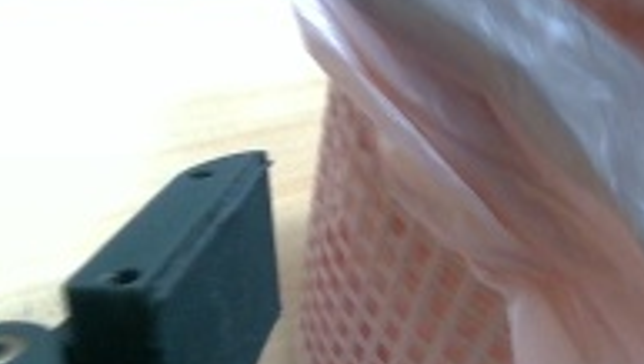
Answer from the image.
The actual distance between the spot at pixel (188, 158) and the spot at pixel (168, 312) is close to 13.2 inches.
When the spot at pixel (435, 335) and the spot at pixel (188, 158) are compared by camera distance, the farther is the spot at pixel (188, 158).
The range from the camera to the spot at pixel (138, 171) is 15.4 inches.
The camera is separated from the spot at pixel (41, 95) by 16.4 inches.
From the lens, the spot at pixel (168, 312) is about 3.0 inches away.
The camera sees the spot at pixel (412, 322) at a depth of 8.2 inches.
The spot at pixel (115, 265) appears at a camera distance of 3.1 inches.
